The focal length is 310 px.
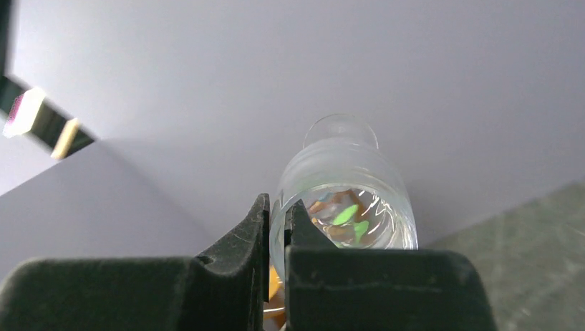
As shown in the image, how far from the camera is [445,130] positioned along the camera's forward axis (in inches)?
25.74

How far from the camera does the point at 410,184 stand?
2.451 feet

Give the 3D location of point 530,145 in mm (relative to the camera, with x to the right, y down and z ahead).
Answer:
(479, -40, 612)

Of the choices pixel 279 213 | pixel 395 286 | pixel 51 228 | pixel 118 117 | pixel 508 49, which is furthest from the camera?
pixel 118 117

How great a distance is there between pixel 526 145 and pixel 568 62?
0.162 metres

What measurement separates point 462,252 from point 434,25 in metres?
0.493

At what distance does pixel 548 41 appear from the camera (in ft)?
1.705

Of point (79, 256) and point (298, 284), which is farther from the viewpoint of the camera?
point (79, 256)

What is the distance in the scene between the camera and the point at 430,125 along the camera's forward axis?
0.657m

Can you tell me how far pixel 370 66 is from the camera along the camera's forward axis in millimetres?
636

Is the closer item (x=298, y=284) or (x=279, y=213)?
(x=298, y=284)

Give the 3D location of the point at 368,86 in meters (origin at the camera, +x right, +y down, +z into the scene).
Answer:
(0.161, -0.168, 0.659)

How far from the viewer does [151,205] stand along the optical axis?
1032mm

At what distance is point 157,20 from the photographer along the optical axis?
2.415 ft

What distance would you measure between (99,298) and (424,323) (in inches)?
1.26

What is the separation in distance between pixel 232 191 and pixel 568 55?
2.744 feet

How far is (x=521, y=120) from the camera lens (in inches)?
23.42
